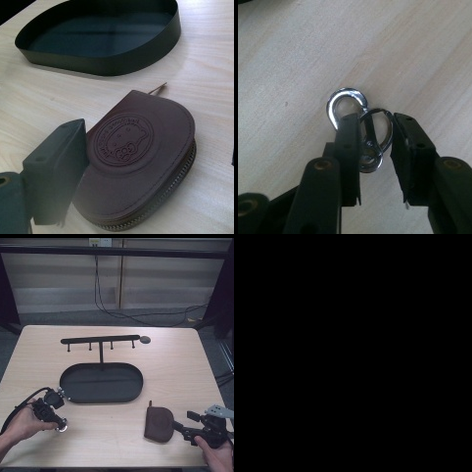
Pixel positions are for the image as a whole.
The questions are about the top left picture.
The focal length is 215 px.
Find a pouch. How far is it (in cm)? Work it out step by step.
Pixel: (140, 158)
Edge pixels: (80, 213), (185, 108)
Size in the image = sqrt((185 - 80)^2 + (213 - 108)^2) = 148 px
True size ≈ 10.5 cm
Distance = focal length * true size / size in the image = 215 * 10.5 / 148 = 15.3 cm
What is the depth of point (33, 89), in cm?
30.0
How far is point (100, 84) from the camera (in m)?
0.263
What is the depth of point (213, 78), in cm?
21.7
